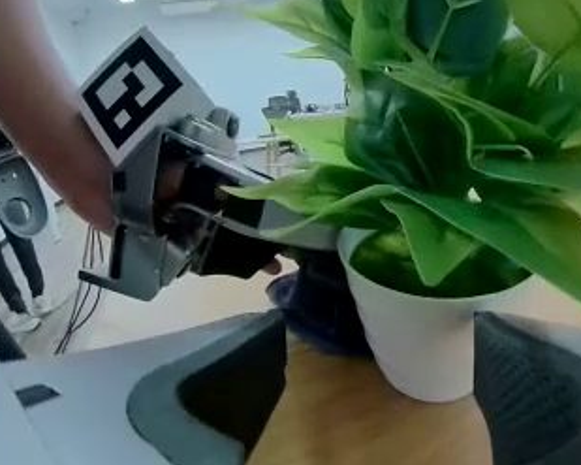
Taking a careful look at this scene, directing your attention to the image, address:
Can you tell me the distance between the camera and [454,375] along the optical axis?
0.477 feet

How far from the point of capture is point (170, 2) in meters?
3.744

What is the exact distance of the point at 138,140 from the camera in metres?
0.164

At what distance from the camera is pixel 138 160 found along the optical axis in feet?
0.559

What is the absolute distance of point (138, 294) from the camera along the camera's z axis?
0.672 ft

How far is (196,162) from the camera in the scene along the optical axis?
0.178 metres

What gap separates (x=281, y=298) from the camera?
25.5cm

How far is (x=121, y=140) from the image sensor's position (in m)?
0.164

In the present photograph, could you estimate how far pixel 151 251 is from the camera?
198 millimetres
